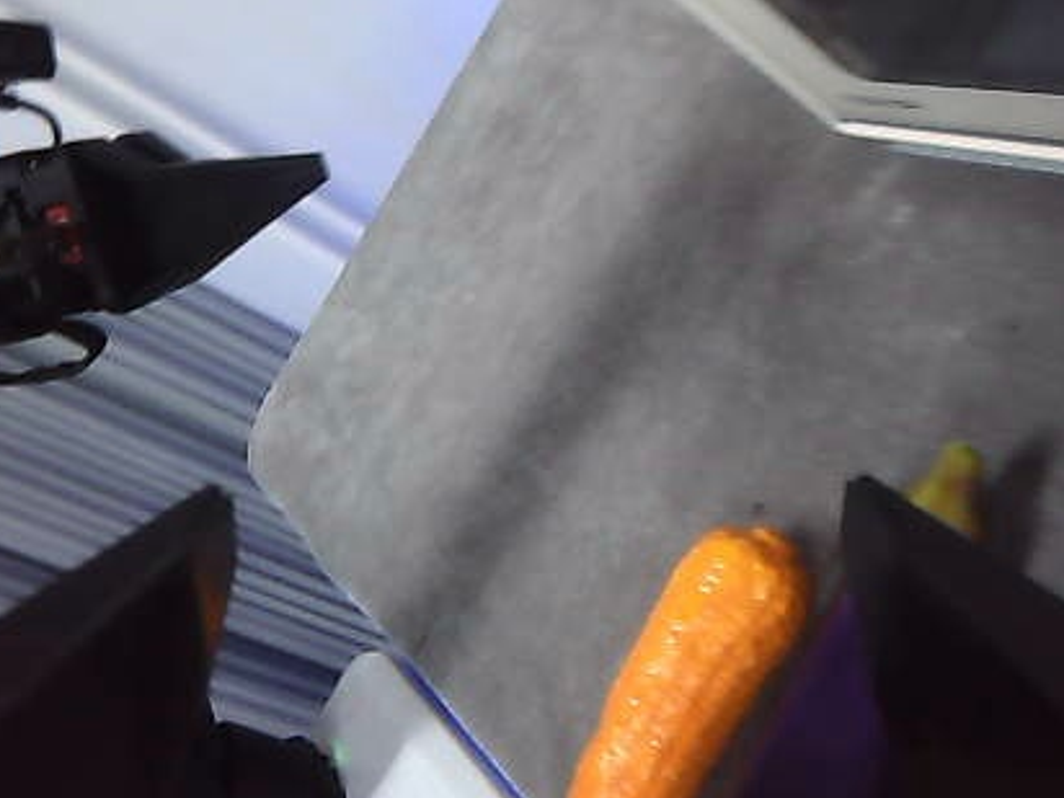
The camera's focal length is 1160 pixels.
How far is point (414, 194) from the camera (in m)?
0.859
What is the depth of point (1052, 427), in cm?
38.9
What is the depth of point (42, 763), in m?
0.084
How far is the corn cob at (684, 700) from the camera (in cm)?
38.7
